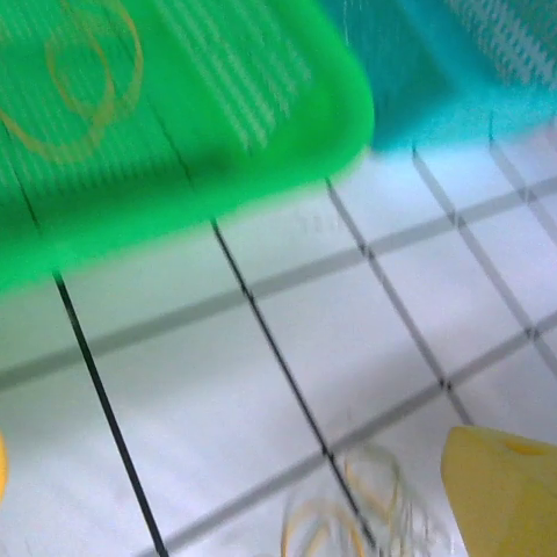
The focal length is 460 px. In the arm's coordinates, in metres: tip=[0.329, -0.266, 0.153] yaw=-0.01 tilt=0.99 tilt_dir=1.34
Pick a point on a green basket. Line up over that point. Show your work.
Green basket: at (250, 107)
Where the gripper would land: (123, 489)
Error right in the image ≈ 0.051 m
Error up in the image ≈ 0.220 m
Image right, in the arm's axes = (cos(yaw), sin(yaw)) = (cos(-0.01), sin(-0.01)) = (1.000, -0.010)
Image up, in the arm's axes = (-sin(yaw), cos(yaw)) = (0.010, 1.000)
Move = error right · image right + error up · image up = 0.051 · (1.000, -0.010) + 0.220 · (0.010, 1.000) = (0.053, 0.219) m
Target = tip + move = (0.329, -0.266) + (0.053, 0.219) = (0.382, -0.047) m
Distance to move = √(0.053² + 0.219²) = 0.225 m
Already lined up (within 0.02 m)? 0.225 ≥ 0.02, so no
